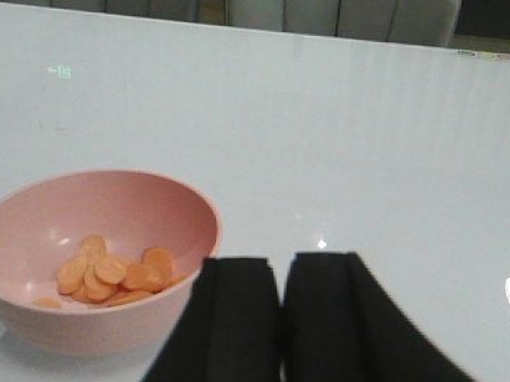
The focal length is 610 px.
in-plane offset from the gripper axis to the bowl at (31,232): Left by 0.145 m, down by 0.112 m.
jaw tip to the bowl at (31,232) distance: 0.288 m.
